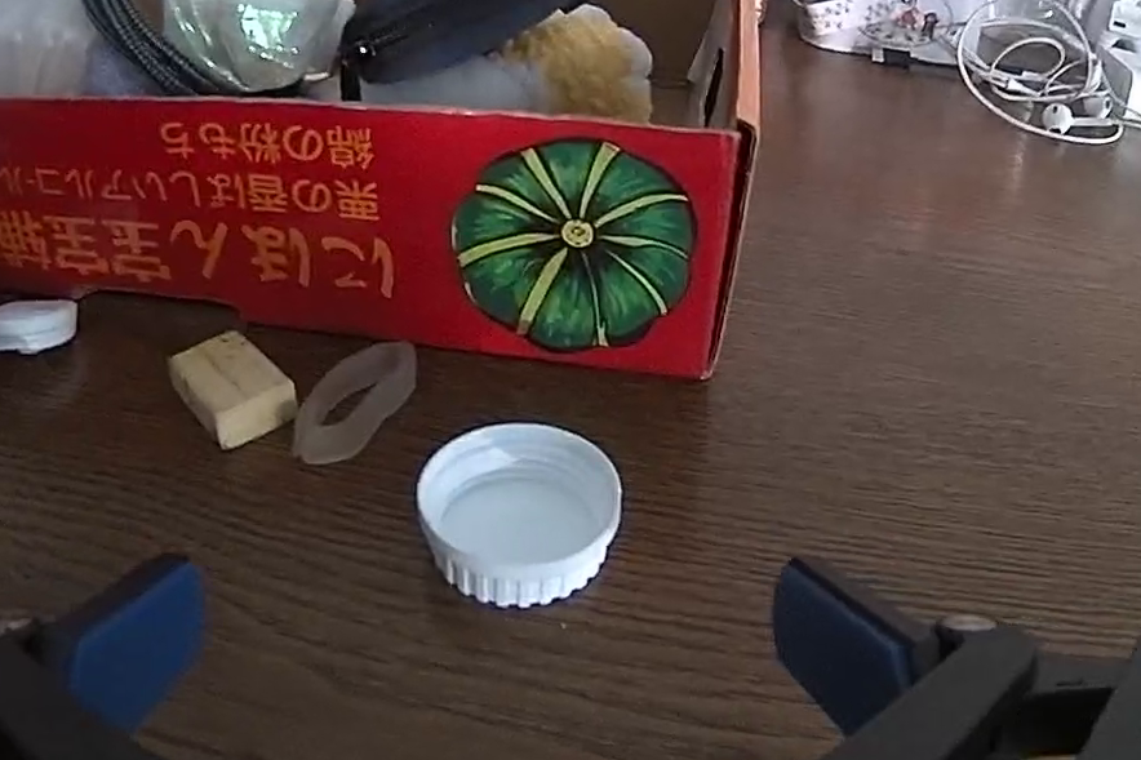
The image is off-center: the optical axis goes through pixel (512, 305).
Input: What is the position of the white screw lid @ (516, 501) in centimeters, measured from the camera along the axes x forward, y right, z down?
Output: 19.5, 0.5, 3.3
